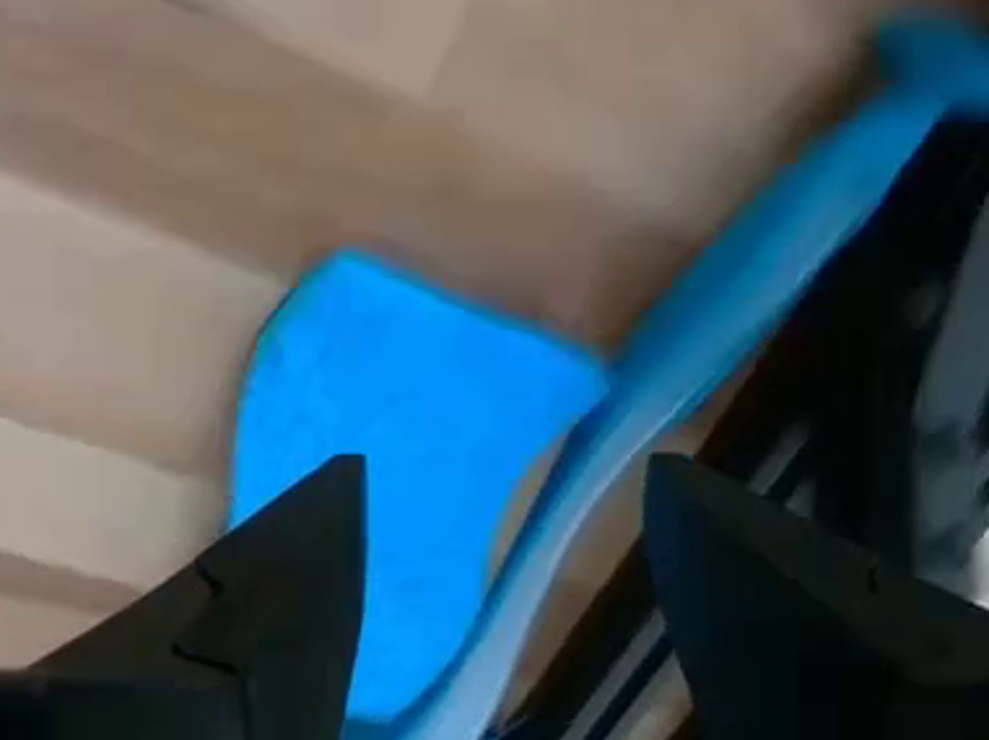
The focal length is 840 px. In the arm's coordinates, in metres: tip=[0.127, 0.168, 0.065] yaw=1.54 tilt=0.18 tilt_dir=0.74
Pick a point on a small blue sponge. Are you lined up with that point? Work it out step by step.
Small blue sponge: at (403, 377)
Where the gripper would land: (437, 231)
Gap right in the image ≈ -0.010 m
Gap up in the image ≈ -0.023 m
Image right, in the arm's axes = (cos(yaw), sin(yaw)) = (cos(1.54), sin(1.54)) = (0.031, 1.000)
Image up, in the arm's axes = (-sin(yaw), cos(yaw)) = (-1.000, 0.031)
Move = gap right × image right + gap up × image up = -0.010 × (0.031, 1.000) + (-0.023) × (-1.000, 0.031) = (0.023, -0.011) m
New position = tip + move = (0.127, 0.168) + (0.023, -0.011) = (0.150, 0.157) m
Distance to move = √(0.023² + (-0.011)²) = 0.025 m
Lined up (within 0.02 m)? 0.025 ≥ 0.02, so no
